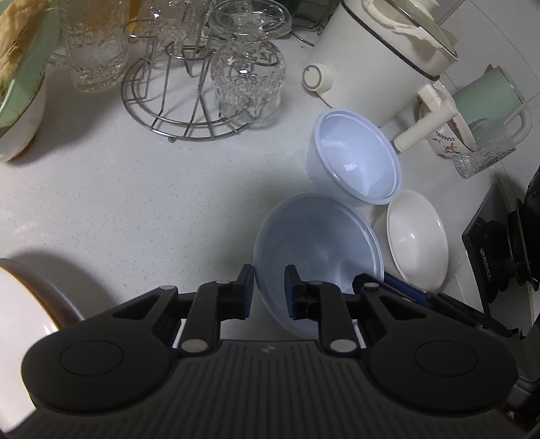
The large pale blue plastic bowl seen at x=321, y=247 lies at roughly 21.5 cm from the camera.
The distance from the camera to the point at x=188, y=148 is 23.2 cm.
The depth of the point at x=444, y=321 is 6.1 cm.
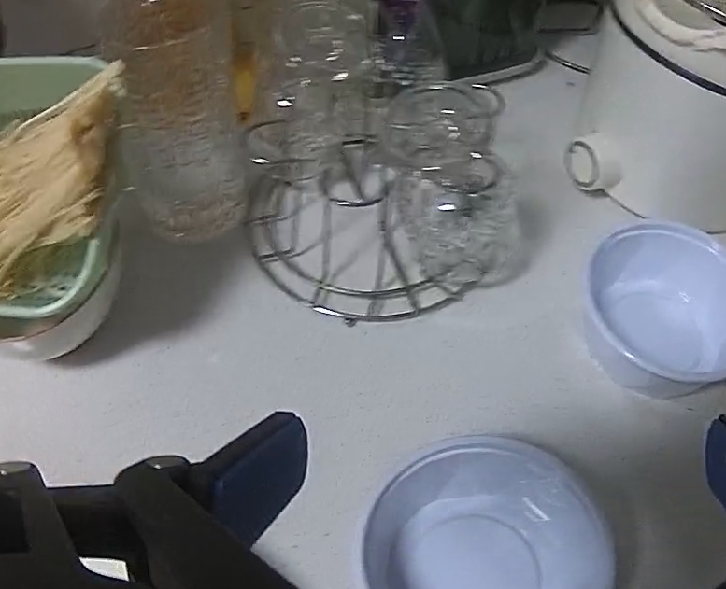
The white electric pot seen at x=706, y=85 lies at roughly 37.0 cm from the camera.
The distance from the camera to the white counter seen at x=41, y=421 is 38.3 cm.
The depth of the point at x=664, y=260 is 43.2 cm.
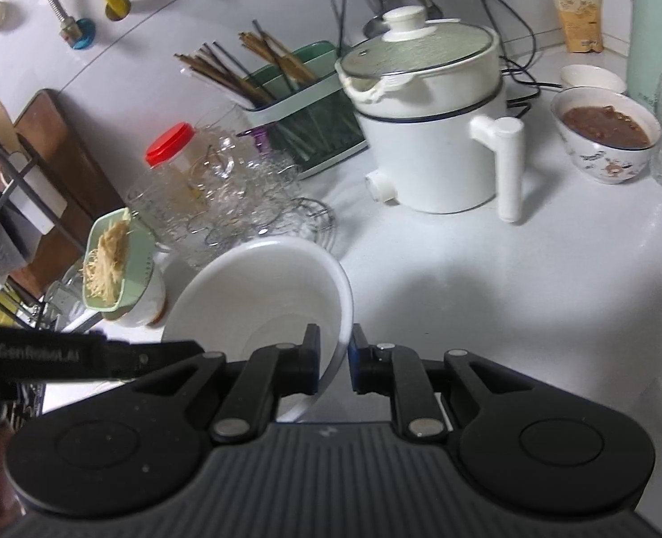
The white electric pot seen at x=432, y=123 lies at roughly 26.6 cm from the camera.
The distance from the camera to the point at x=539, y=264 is 28.3 cm.
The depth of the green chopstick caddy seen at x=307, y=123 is 45.0 cm.
